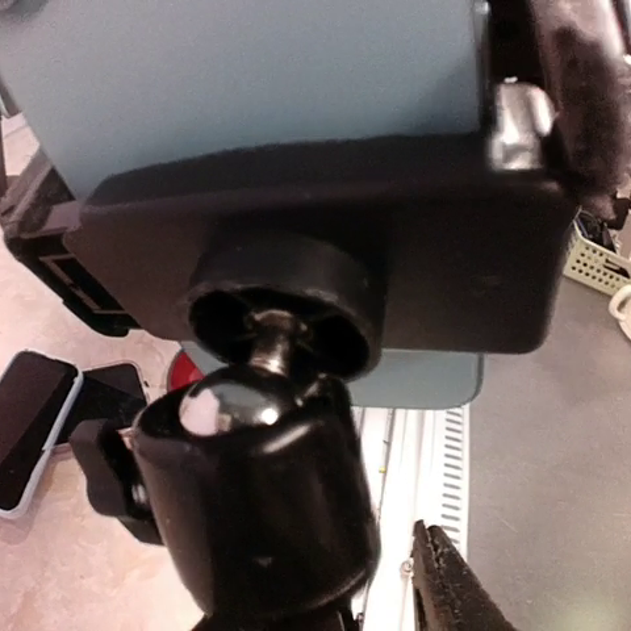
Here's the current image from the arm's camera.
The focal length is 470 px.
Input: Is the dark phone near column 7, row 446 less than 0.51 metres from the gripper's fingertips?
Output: yep
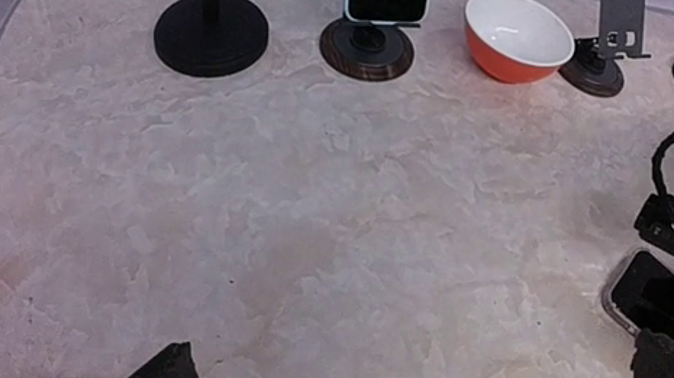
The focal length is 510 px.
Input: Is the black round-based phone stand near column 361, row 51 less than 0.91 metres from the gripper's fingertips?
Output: yep
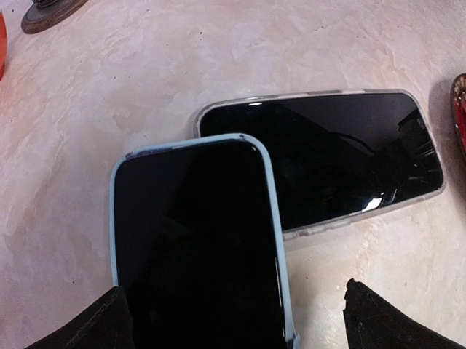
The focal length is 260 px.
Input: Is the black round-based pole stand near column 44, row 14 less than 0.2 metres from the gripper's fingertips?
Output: nope
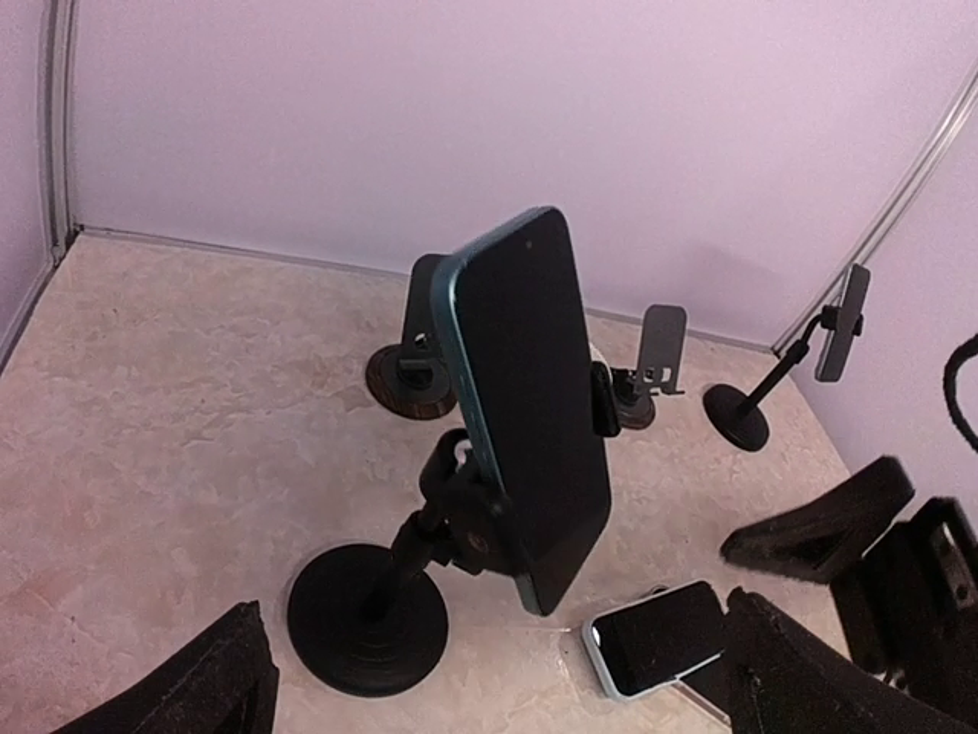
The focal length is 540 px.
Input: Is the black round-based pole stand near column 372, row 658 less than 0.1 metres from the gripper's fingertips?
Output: nope
